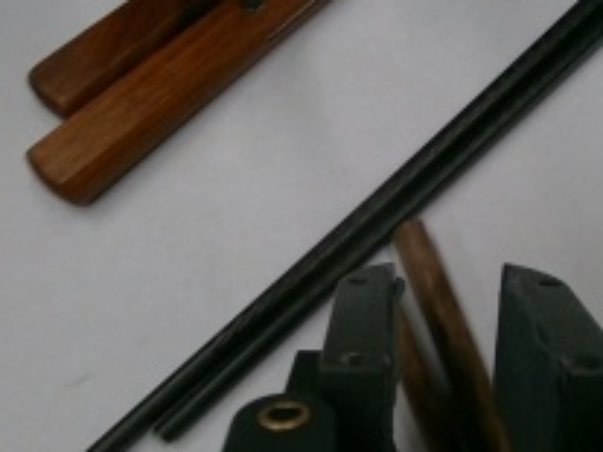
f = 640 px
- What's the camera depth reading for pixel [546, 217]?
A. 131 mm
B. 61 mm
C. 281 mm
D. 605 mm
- A.
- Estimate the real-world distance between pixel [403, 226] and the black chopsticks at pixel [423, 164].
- 15 mm
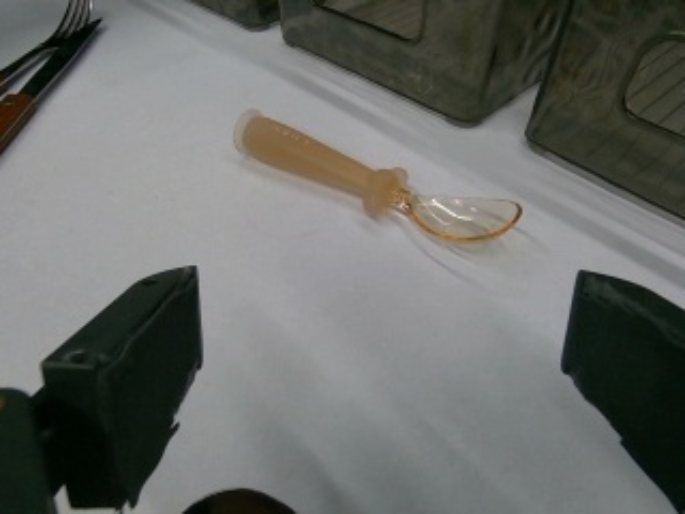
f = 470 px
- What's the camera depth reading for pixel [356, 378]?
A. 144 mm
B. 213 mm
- A.
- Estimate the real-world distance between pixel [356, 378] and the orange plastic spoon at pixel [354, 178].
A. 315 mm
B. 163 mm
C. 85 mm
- C.
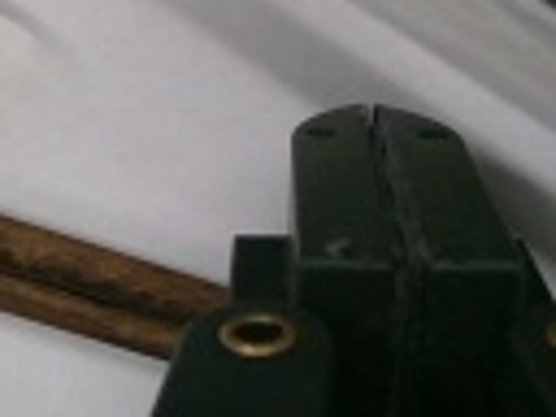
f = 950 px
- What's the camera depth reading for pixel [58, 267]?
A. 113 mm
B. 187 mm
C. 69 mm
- A.
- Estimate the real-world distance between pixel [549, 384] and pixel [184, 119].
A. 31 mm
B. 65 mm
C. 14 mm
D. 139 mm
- B.
